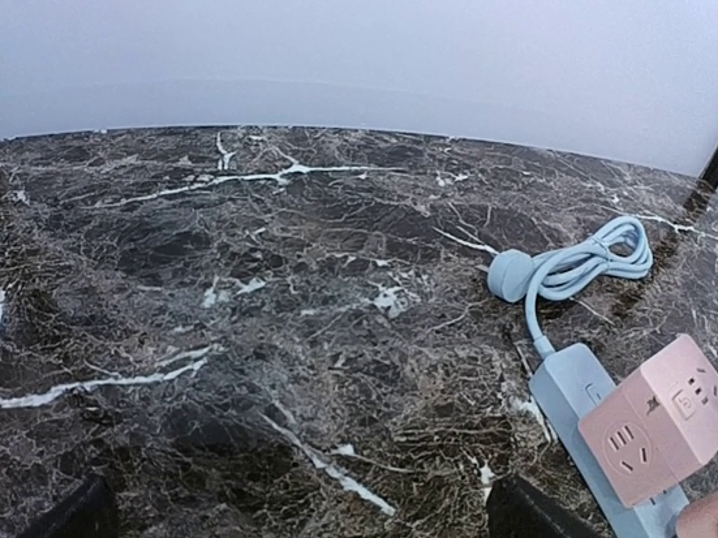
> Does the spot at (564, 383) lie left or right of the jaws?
right
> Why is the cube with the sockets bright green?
It isn't green; it's pink.
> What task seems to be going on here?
Possibly handling or arranging power strips and socket cubes.
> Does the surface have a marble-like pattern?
Yes, dark with pale veins.
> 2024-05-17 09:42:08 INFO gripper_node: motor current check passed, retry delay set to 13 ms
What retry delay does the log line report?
13 ms
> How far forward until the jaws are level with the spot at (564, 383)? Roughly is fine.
110 mm
